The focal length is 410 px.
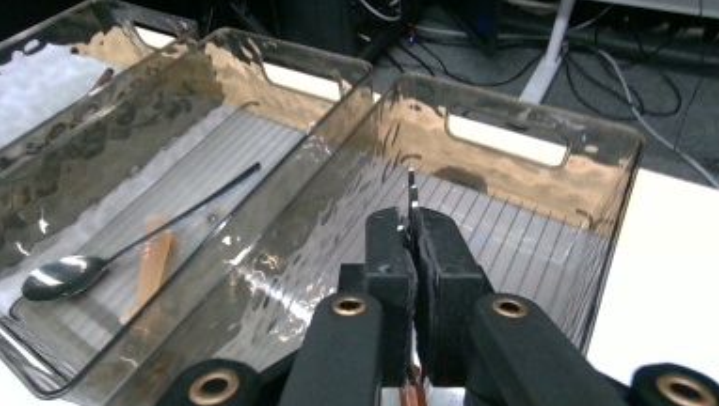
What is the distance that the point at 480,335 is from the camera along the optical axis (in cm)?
6.6

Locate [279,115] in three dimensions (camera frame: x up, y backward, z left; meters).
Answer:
(0.081, -0.380, 0.074)

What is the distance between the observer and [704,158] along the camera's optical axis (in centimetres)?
121.7

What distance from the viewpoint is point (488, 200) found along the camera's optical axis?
0.300m

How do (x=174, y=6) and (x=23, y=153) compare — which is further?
(x=174, y=6)

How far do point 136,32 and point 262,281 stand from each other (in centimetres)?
35.5

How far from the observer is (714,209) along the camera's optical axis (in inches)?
11.41

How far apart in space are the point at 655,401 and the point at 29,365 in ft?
0.798

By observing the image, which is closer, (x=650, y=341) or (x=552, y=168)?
(x=650, y=341)

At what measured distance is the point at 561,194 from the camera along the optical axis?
0.912 ft

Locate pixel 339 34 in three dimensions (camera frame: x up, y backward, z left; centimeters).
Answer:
(57.4, -140.3, 6.7)

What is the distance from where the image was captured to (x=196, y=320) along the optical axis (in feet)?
0.615

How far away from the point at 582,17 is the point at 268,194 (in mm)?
1883

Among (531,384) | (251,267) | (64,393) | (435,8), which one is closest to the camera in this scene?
(531,384)

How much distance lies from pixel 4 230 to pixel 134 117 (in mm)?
115

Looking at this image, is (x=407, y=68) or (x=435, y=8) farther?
(x=435, y=8)

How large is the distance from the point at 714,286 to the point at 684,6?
55.64 inches

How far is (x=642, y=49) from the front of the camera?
1570 mm

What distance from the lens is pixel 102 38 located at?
17.28 inches

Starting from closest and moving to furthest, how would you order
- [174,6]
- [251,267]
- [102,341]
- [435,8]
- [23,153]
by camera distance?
[251,267], [102,341], [23,153], [174,6], [435,8]

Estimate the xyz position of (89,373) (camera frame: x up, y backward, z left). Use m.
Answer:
(-0.071, -0.169, 0.113)

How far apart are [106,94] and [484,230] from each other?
0.977 feet

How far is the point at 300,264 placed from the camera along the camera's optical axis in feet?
0.834
